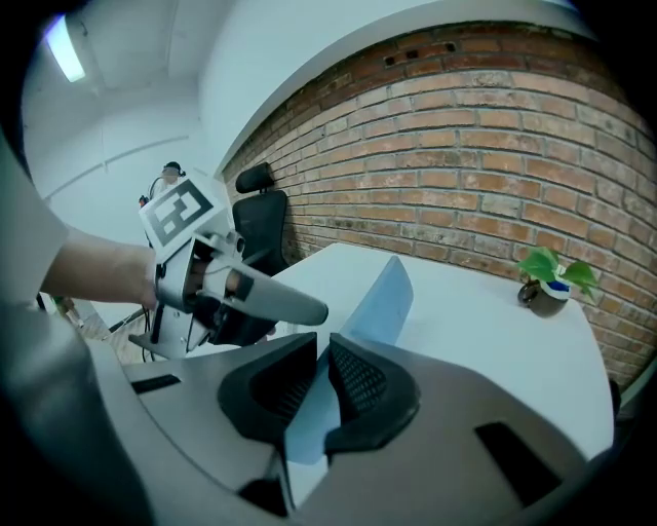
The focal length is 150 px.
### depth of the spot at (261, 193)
105.5 cm

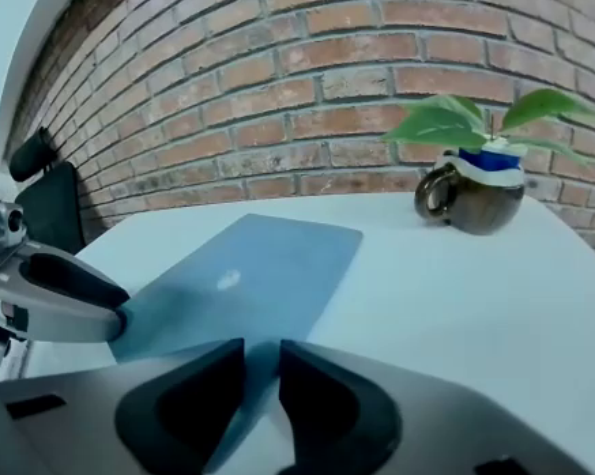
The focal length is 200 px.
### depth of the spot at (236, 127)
37.8 cm

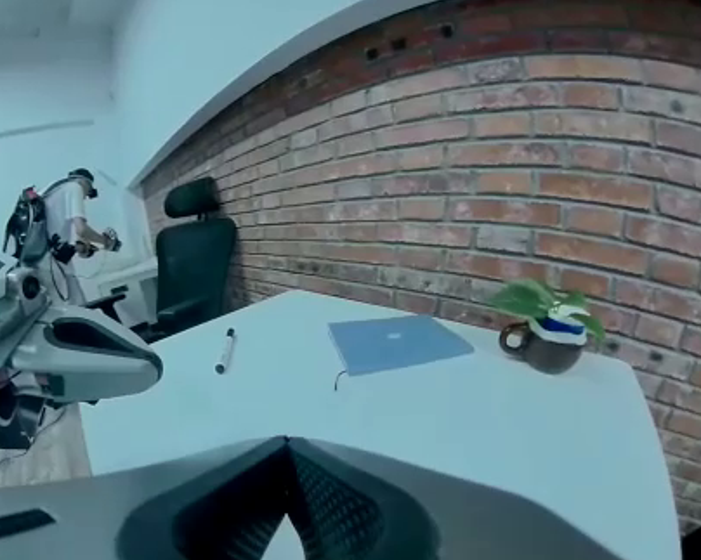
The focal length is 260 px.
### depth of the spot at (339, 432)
25.7 cm

